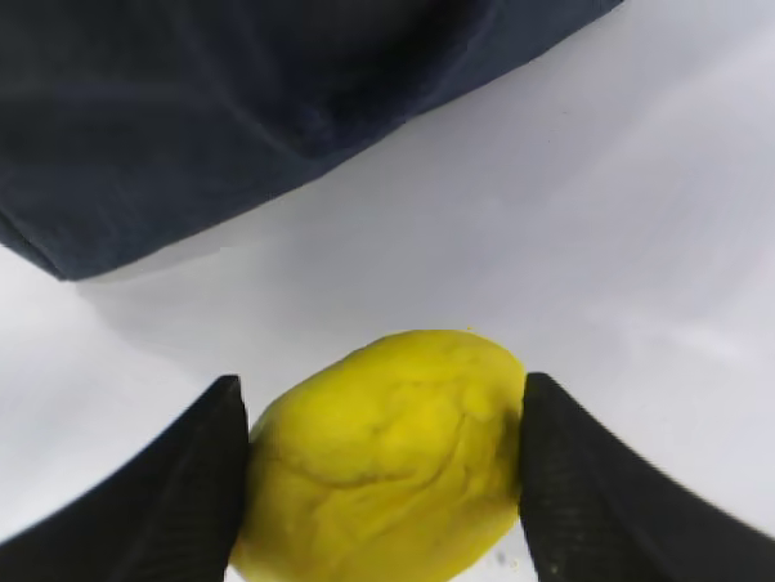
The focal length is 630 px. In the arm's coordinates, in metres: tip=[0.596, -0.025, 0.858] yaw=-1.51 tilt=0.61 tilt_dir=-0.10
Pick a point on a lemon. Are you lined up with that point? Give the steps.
Lemon: pixel (385, 478)
Spot straight below the gripper: (381, 418)
Gap right in the picture ≈ -0.001 m
Gap up in the picture ≈ -0.009 m
Picture right, in the arm's axes = (cos(yaw), sin(yaw)) = (cos(-1.51), sin(-1.51)) = (0.061, -0.998)
Picture up, in the arm's axes = (-sin(yaw), cos(yaw)) = (0.998, 0.061)
Move = gap right · picture right + gap up · picture up = -0.001 · (0.061, -0.998) + (-0.009) · (0.998, 0.061) = (-0.009, 0.000) m
New position = tip + move = (0.596, -0.025) + (-0.009, 0.000) = (0.587, -0.025) m
Distance to move = √((-0.009)² + 0.000²) = 0.009 m
Lined up (within 0.02 m)? 0.009 < 0.02, so yes
